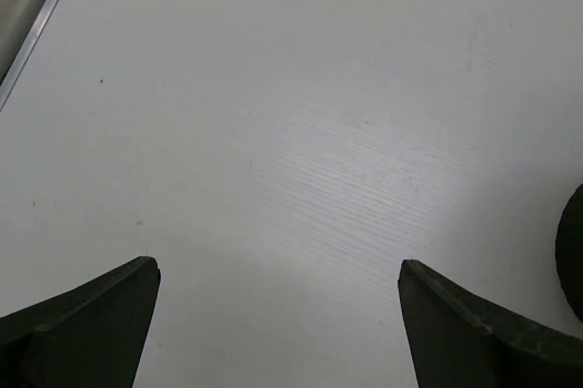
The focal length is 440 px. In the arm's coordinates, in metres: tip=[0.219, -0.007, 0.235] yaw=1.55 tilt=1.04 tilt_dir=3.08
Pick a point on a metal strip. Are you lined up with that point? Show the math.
Metal strip: pixel (0, 99)
Spot straight below the gripper: (266, 278)
Gap right in the image ~ -0.239 m
Gap up in the image ~ 0.156 m
Image right, in the arm's axes = (cos(yaw), sin(yaw)) = (cos(1.55), sin(1.55)) = (0.021, 1.000)
Image up, in the arm's axes = (-sin(yaw), cos(yaw)) = (-1.000, 0.021)
Move = gap right * image right + gap up * image up = -0.239 * (0.021, 1.000) + 0.156 * (-1.000, 0.021) = (-0.161, -0.236) m
New position = tip + move = (0.219, -0.007) + (-0.161, -0.236) = (0.058, -0.243) m
Distance to move = sqrt((-0.161)**2 + (-0.236)**2) = 0.286 m
Lined up (within 0.02 m)? 0.286 >= 0.02, so no
